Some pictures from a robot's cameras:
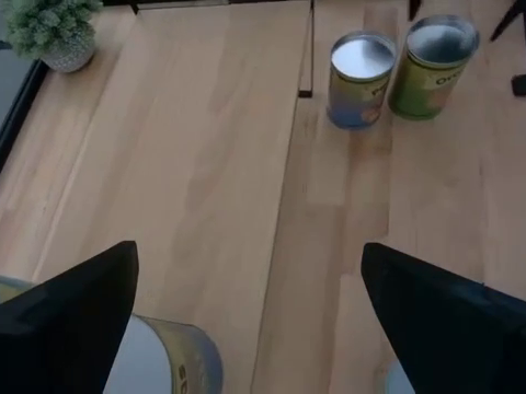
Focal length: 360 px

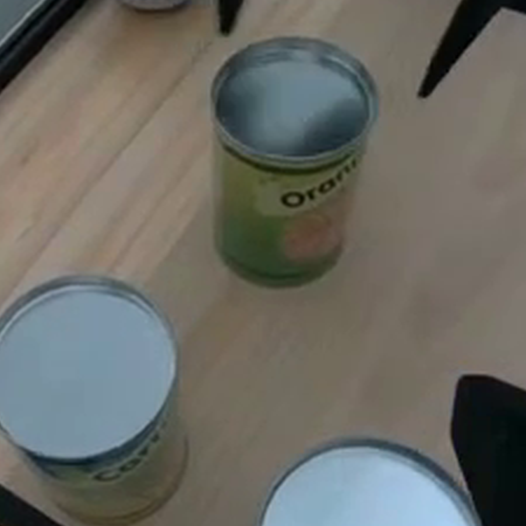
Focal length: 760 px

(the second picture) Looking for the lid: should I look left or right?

left

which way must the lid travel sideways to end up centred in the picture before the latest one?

left

